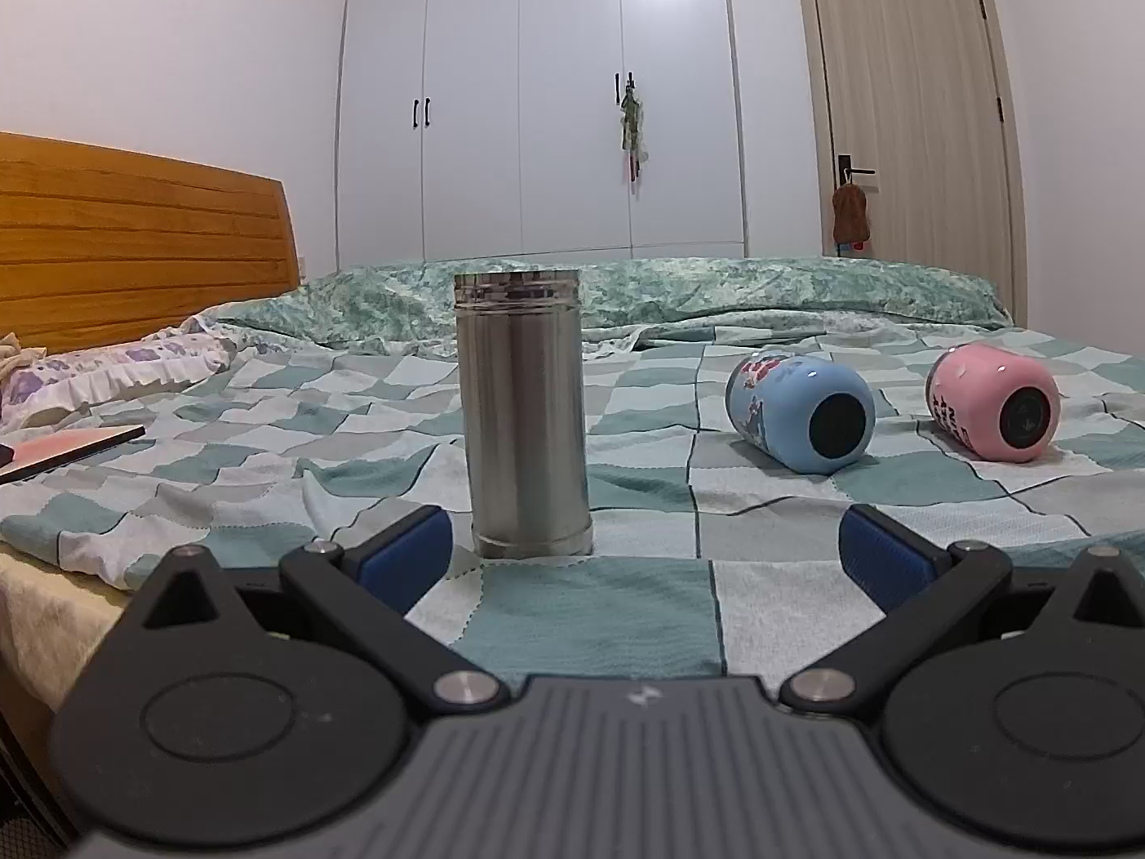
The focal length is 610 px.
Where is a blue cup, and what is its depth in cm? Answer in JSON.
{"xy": [801, 414], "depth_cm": 39.5}
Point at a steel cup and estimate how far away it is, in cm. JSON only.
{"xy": [524, 414], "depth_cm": 27.6}
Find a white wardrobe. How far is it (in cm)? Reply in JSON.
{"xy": [544, 59], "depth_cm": 223.3}
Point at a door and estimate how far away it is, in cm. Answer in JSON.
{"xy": [906, 108], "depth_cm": 217.8}
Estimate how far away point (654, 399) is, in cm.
67.5
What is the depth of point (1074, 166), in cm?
180.6
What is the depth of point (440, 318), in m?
1.19
